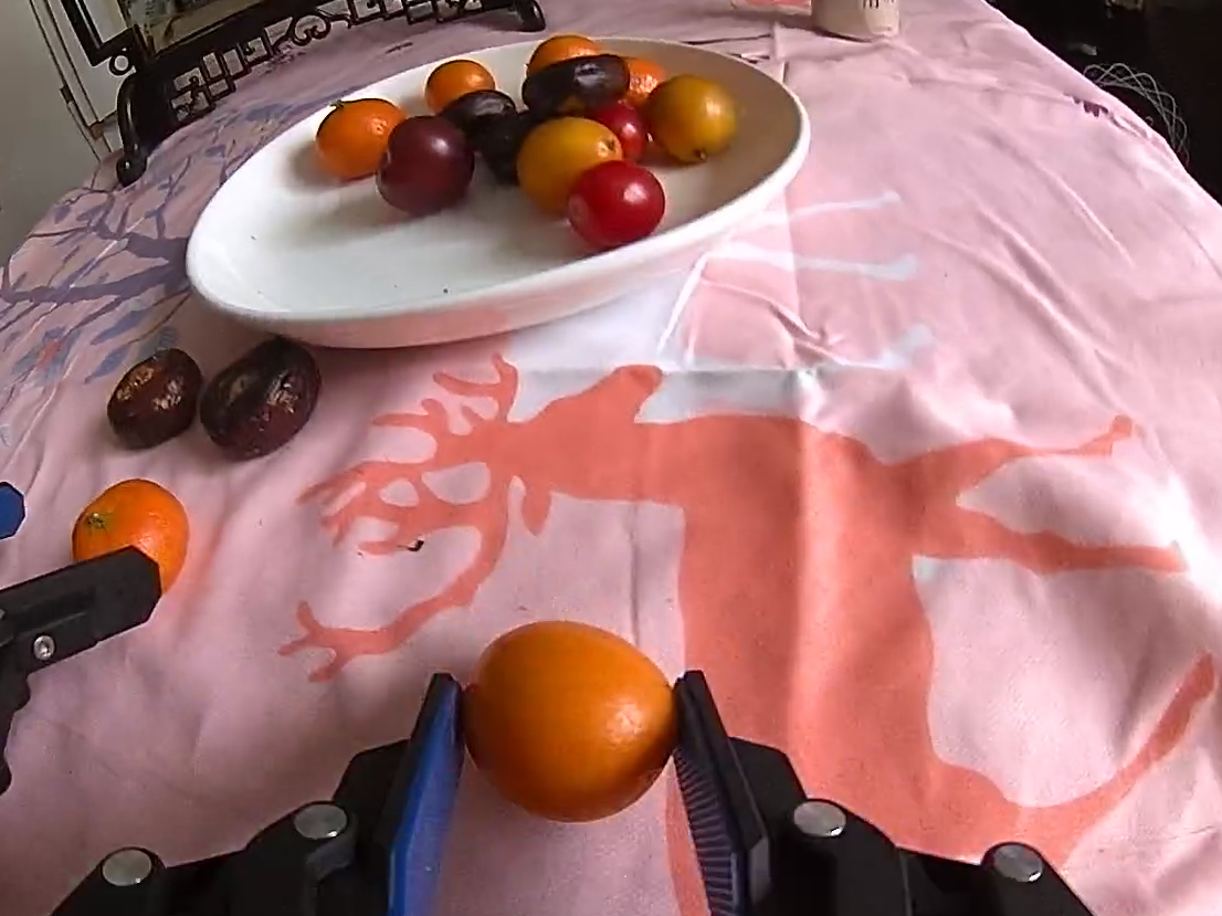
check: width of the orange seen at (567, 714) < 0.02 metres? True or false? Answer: False.
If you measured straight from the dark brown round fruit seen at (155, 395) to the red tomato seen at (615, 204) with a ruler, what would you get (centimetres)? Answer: 17.0 centimetres.
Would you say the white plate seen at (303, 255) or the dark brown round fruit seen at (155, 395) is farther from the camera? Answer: The white plate.
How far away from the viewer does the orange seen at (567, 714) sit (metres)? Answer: 0.104 metres.
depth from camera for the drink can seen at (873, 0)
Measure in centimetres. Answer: 32.5 centimetres.
